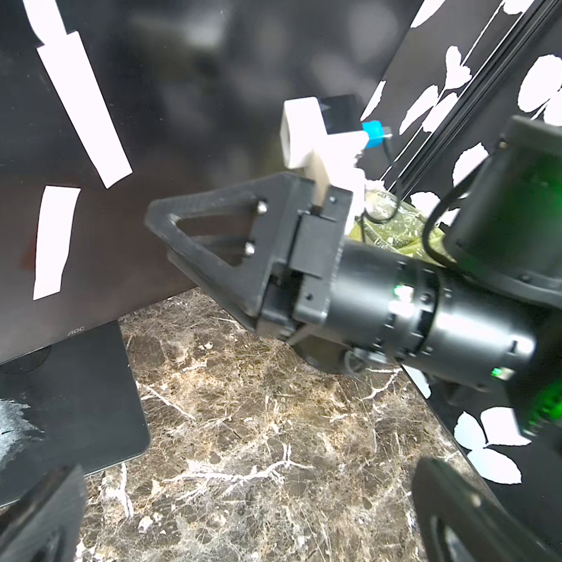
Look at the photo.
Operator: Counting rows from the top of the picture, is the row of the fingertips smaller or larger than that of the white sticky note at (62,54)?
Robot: The row number is larger for the fingertips.
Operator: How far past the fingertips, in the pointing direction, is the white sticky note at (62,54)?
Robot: The white sticky note at (62,54): 12.0 centimeters.
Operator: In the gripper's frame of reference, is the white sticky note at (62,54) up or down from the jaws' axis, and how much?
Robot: Go 10.9 centimeters up.
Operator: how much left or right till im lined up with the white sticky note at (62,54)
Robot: About 8.2 centimeters left, I think.
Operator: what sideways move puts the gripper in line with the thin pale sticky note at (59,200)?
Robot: About 10.9 centimeters left, I think.
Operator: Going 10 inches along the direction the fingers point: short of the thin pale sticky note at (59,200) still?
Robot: No.
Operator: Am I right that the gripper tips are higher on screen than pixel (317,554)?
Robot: Yes.
